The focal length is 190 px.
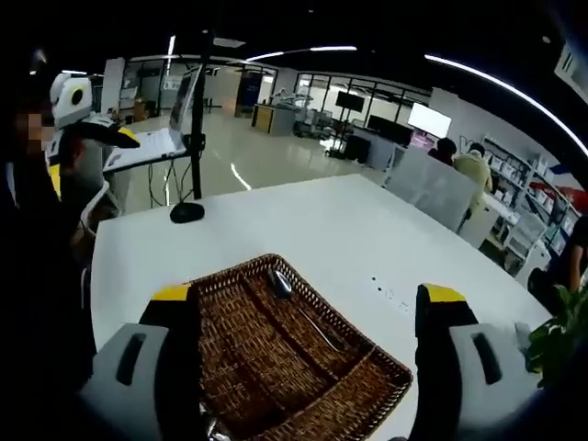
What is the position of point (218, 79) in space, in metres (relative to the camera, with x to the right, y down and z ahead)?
(-2.768, -4.085, 4.908)

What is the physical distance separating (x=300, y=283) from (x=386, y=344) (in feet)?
0.679

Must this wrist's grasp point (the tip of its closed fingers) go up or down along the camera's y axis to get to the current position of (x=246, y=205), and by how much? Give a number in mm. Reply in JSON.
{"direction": "up", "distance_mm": 56}

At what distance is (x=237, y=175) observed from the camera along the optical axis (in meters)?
2.606

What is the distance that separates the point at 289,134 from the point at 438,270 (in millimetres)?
5226

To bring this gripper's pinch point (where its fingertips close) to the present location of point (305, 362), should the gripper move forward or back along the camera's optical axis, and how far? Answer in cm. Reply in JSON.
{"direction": "forward", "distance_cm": 9.7}

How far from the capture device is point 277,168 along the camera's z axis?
3.076 metres

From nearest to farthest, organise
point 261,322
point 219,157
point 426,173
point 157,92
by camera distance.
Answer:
point 261,322
point 426,173
point 219,157
point 157,92

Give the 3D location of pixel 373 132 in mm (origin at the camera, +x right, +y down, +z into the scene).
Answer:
(1630, -1695, 4123)

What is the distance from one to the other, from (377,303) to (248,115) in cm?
657.5

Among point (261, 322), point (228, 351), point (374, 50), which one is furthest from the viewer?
point (374, 50)

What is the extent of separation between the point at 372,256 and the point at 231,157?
10.262ft

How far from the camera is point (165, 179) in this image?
2099 millimetres

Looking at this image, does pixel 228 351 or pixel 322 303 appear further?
pixel 322 303

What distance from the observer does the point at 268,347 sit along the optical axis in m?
0.239

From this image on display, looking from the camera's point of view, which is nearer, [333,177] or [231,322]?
[231,322]

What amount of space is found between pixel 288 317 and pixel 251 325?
6.7cm

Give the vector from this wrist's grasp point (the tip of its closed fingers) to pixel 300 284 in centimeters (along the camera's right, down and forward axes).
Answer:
(-1.6, 8.6, 20.0)

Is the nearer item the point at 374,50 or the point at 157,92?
the point at 374,50

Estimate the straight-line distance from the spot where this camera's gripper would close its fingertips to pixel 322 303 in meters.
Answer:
0.202

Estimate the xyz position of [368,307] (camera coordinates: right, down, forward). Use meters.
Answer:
(0.135, 0.211, 0.347)

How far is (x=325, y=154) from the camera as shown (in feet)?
14.186

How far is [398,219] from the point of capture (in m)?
0.707

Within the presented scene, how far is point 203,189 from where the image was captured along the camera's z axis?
6.901 feet

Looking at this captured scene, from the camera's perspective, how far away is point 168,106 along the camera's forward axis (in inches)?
176.35

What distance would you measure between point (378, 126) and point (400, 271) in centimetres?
487.3

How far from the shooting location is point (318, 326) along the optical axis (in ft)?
0.946
